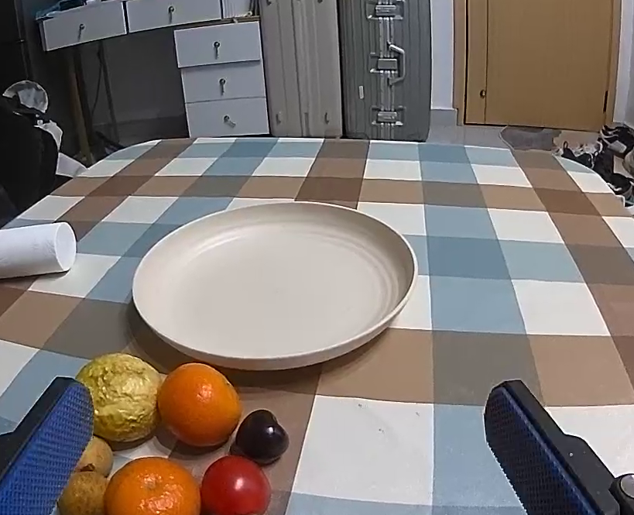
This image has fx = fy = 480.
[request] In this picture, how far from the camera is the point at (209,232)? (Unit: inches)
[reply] Approx. 15.5 in.
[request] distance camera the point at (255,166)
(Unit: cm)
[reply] Approx. 58.4 cm.
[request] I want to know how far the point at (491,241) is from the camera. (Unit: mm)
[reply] Approx. 398 mm.
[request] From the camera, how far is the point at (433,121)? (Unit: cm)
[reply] Approx. 230.3 cm.
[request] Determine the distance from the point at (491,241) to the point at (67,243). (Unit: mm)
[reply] Approx. 375 mm.
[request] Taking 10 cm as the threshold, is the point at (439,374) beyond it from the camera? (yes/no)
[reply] Yes.
